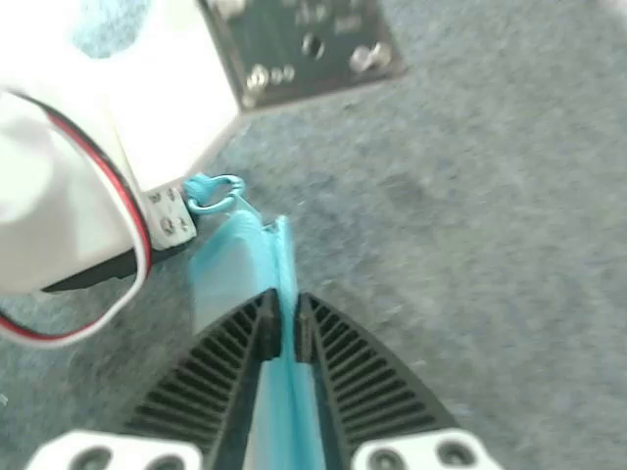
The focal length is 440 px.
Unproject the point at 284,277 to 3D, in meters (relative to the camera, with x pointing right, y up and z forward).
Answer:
(-0.013, -0.013, 0.141)

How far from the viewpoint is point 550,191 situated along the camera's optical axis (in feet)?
0.97

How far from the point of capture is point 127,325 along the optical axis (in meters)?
0.22

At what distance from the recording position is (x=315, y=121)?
26.8 centimetres

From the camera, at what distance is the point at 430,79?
0.29m

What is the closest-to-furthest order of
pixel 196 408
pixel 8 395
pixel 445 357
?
pixel 196 408 → pixel 8 395 → pixel 445 357

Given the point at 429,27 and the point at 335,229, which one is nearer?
the point at 335,229

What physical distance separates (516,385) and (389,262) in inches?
4.05

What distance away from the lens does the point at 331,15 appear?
0.307ft

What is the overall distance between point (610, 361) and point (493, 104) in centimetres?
18.1

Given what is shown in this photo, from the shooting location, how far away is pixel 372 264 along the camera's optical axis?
25.6 cm

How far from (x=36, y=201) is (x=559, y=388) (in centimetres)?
28.1

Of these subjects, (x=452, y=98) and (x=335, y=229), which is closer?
(x=335, y=229)

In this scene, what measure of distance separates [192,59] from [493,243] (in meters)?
0.23

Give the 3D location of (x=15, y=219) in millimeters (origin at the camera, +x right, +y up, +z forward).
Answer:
(-68, 3, 97)

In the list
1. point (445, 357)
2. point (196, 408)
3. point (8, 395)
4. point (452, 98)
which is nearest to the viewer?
point (196, 408)

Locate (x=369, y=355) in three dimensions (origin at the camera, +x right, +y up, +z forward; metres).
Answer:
(0.011, -0.029, 0.106)

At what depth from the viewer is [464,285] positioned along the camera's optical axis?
0.27 meters

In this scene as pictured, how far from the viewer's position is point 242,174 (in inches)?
9.87

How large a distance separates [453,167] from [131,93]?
0.22 m

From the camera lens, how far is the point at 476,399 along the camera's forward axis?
0.25 m

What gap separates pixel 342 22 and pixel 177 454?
0.291ft

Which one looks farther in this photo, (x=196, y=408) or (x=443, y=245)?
(x=443, y=245)
